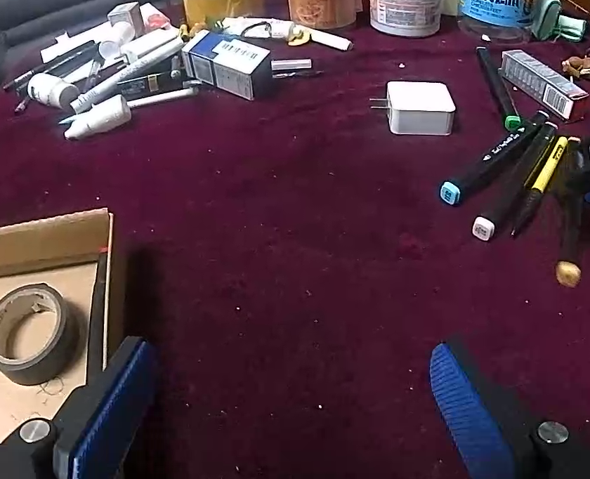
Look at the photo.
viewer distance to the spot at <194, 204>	28.6 centimetres
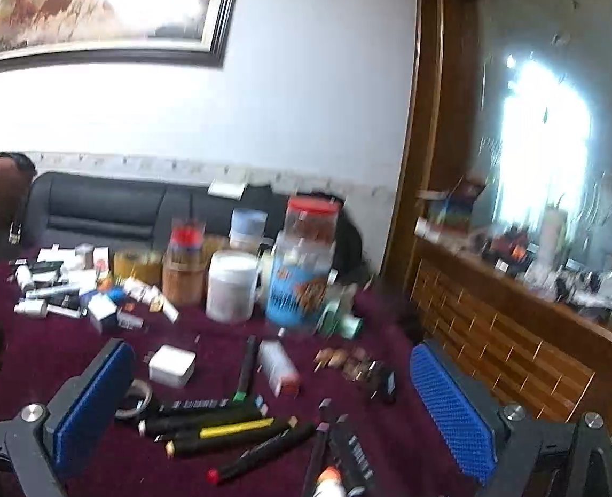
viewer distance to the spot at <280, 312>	54.9 centimetres
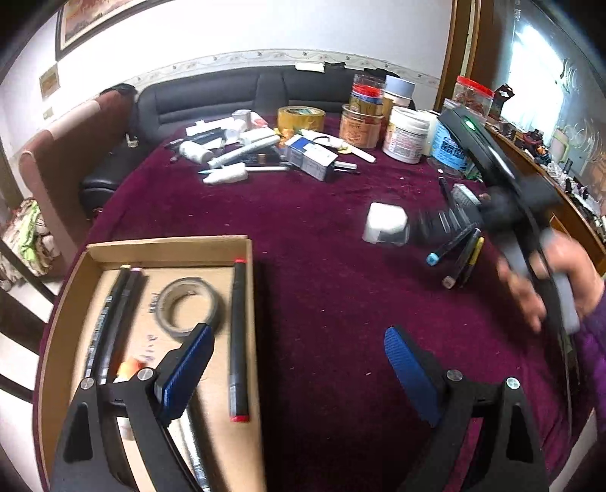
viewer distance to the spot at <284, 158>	35.2 centimetres
